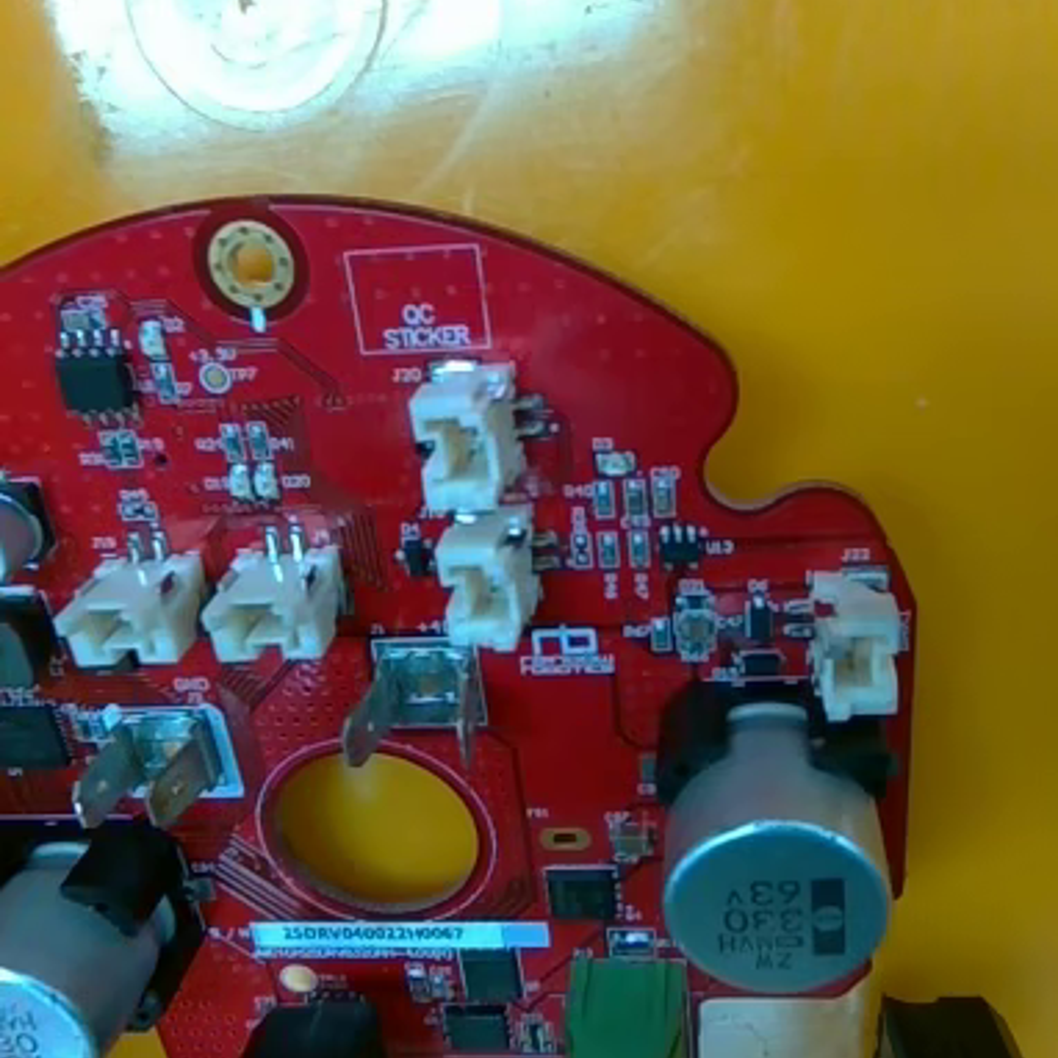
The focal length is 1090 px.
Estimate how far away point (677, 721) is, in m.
0.085
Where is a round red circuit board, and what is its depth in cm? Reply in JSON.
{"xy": [416, 630], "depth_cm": 8.6}
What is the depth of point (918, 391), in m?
0.089
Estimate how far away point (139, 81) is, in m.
0.087
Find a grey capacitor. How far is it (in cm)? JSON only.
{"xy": [774, 882], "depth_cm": 7.4}
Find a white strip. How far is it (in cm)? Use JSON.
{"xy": [400, 937], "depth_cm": 10.1}
